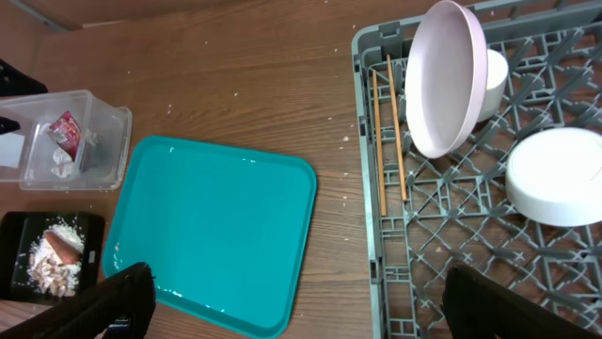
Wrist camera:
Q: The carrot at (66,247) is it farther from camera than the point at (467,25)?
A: yes
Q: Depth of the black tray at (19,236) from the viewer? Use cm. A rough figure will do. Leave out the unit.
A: 72
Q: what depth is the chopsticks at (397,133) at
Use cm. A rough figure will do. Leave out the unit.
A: 48
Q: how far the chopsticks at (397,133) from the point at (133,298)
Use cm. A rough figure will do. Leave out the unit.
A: 45
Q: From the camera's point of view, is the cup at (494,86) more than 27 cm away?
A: yes
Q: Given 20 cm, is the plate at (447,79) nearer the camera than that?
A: no
